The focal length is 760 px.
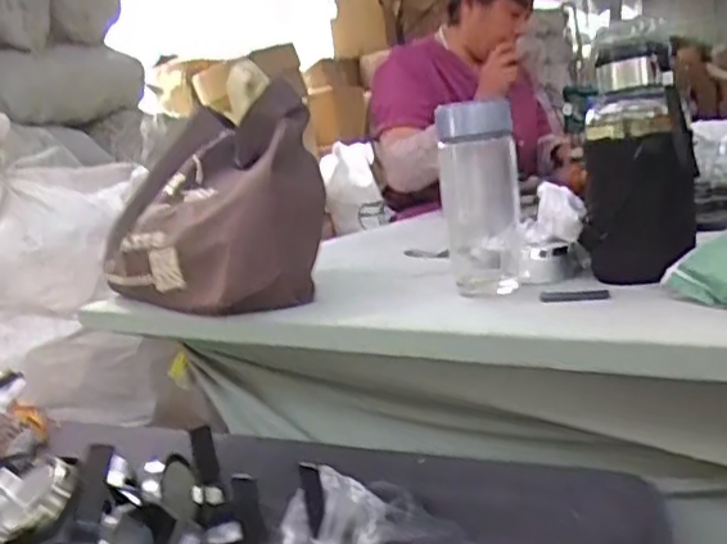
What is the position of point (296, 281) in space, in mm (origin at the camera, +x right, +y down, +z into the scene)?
(-65, 9, 733)

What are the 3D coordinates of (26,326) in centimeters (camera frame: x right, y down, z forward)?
(-54.4, 8.8, 122.2)

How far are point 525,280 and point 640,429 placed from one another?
0.575 feet

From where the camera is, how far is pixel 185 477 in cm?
69.5

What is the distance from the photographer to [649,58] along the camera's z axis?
63.5 centimetres

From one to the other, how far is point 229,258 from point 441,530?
0.968 feet

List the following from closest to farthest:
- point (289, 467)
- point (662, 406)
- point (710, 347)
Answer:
point (710, 347)
point (662, 406)
point (289, 467)

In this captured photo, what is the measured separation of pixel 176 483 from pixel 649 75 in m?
0.560

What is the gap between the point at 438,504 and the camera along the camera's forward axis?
2.343ft

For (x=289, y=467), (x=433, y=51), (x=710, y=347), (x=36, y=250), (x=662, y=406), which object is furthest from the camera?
(x=433, y=51)

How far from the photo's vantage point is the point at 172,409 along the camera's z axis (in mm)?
1252

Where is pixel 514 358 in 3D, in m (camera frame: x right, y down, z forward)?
(0.115, 0.066, 0.575)

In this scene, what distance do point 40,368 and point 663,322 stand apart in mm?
990

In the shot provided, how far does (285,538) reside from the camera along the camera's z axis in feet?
2.133

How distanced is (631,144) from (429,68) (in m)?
1.145

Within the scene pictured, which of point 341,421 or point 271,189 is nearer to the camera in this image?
point 271,189

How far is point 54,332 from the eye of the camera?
4.004ft

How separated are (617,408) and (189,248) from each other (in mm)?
398

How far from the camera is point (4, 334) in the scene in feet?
4.026

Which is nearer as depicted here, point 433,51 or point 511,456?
point 511,456

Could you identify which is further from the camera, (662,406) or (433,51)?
(433,51)

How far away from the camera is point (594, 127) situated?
0.692m

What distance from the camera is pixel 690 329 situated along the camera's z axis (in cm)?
53.2
